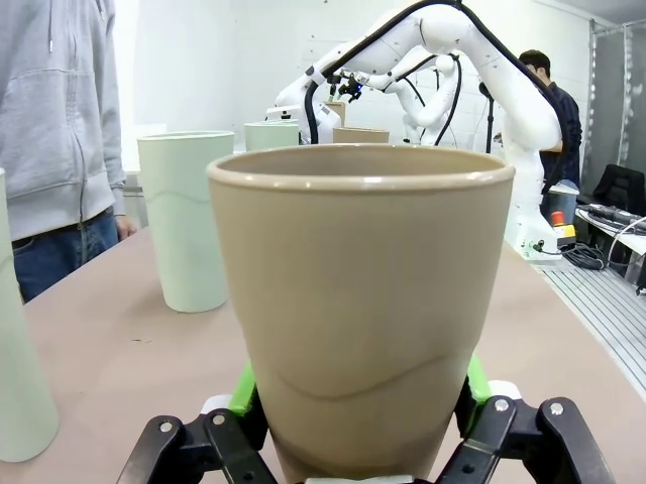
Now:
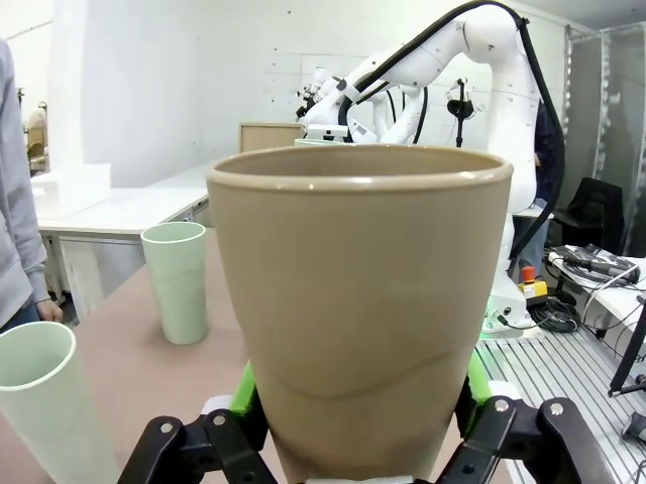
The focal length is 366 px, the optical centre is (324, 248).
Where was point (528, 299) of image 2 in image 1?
[558, 239]
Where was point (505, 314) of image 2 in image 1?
[539, 244]
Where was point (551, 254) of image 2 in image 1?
[577, 209]
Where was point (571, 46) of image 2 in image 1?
[596, 40]
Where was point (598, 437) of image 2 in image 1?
[631, 338]
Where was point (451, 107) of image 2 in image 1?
[482, 88]
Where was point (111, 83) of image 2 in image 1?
[161, 57]
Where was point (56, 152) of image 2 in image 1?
hidden
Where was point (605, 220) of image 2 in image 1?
[628, 204]
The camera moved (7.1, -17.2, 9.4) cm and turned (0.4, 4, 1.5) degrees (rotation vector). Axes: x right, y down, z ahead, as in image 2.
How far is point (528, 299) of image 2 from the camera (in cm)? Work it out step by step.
Same point in image 1: (558, 239)
Lens distortion: too large to triangulate
Depth ≈ 86.3 cm
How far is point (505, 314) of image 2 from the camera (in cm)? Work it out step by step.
Same point in image 1: (539, 244)
Lens distortion: too large to triangulate
Depth ≈ 79.4 cm
